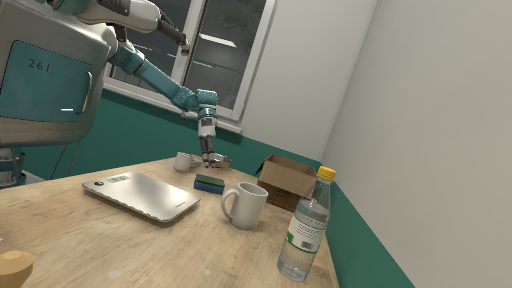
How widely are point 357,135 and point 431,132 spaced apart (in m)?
0.40

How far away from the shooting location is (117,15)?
324mm

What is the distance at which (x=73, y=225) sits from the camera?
37.3cm

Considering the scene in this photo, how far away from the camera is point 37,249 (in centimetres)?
30.6

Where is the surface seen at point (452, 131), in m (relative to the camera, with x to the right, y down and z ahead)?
(0.240, -0.015, 0.271)

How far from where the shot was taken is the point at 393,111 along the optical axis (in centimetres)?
47.6

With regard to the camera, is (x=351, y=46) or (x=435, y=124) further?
(x=351, y=46)

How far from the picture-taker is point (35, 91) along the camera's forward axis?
1.888 ft

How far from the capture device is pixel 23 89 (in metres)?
0.55

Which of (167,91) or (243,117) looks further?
(243,117)

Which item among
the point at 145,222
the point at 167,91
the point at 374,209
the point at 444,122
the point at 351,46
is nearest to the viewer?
the point at 444,122

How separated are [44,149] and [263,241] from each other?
211.0 centimetres

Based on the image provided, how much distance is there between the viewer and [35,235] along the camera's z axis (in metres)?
0.33

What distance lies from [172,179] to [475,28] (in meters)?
0.75

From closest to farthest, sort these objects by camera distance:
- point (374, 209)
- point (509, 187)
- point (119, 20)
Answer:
point (509, 187), point (119, 20), point (374, 209)

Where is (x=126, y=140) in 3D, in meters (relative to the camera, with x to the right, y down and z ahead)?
(-0.942, -0.025, 1.611)

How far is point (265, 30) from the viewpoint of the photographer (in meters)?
1.45

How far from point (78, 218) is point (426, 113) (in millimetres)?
609

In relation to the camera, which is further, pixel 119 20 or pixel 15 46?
pixel 15 46

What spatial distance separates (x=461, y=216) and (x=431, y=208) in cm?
4.6

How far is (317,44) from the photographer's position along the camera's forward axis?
1331 mm

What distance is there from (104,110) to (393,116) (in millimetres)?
1840

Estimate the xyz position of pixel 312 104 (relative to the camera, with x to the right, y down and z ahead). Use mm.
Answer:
(345, -241, 1351)
